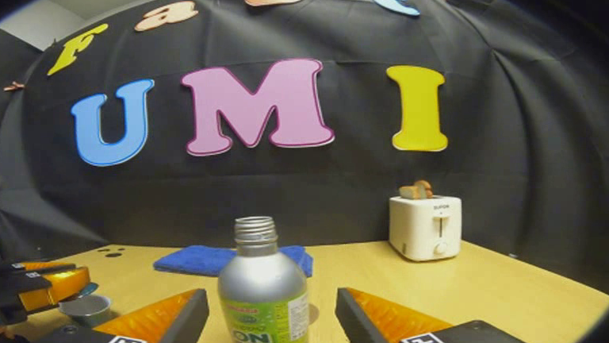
range to pixel (x=473, y=252):
0.508 m
straight-line distance pixel (x=140, y=225) to pixel (x=119, y=61):
0.609 m
camera depth of pixel (x=95, y=128):
0.607 m
